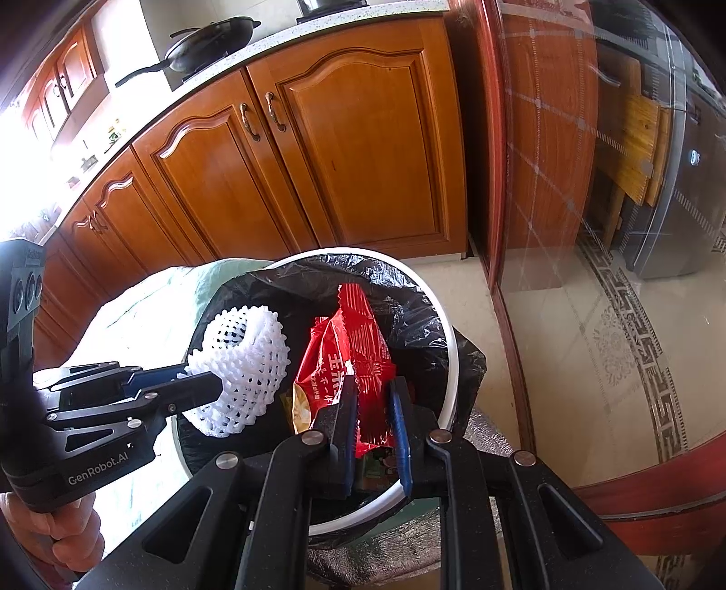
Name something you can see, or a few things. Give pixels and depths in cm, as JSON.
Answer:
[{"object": "crumpled red wrapper", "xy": [358, 359], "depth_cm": 11.4}]

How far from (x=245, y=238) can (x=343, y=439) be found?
87.1 cm

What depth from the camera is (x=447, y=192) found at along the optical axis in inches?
26.25

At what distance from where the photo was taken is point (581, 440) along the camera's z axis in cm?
26.7

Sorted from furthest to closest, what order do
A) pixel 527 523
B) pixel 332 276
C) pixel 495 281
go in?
pixel 495 281 > pixel 332 276 > pixel 527 523

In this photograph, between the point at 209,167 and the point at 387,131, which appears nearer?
the point at 387,131

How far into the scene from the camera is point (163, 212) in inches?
28.01

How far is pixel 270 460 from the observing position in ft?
0.217

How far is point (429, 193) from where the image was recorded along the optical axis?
681 millimetres

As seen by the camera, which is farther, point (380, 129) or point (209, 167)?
point (209, 167)

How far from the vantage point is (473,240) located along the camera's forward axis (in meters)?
0.855

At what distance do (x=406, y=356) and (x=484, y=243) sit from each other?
70.5 centimetres

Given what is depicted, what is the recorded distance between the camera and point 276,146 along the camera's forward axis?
58.2 centimetres

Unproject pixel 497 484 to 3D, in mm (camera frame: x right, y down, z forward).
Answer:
(37, 49, 63)

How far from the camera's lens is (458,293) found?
31.61 inches

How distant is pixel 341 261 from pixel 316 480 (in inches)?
6.60

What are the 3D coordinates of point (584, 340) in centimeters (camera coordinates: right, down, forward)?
(27.2, 3.6, 27.4)

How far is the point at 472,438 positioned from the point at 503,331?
1.273 feet
